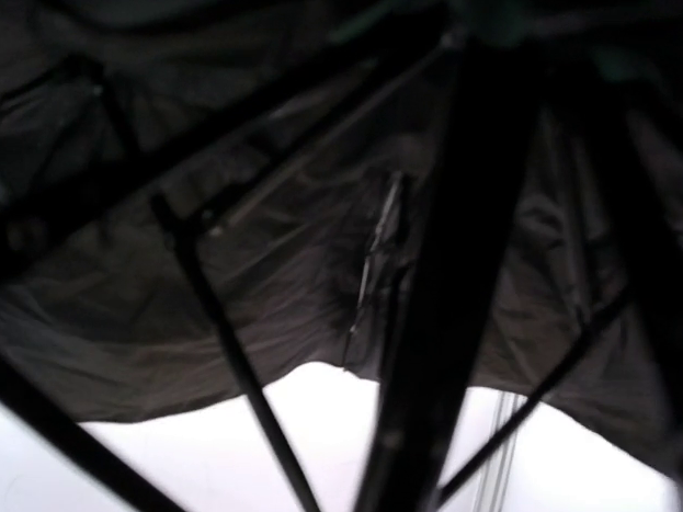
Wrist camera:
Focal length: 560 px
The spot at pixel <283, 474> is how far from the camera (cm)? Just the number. 72.1
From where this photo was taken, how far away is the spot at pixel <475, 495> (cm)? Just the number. 83.8
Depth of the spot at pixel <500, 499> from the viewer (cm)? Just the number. 80.7
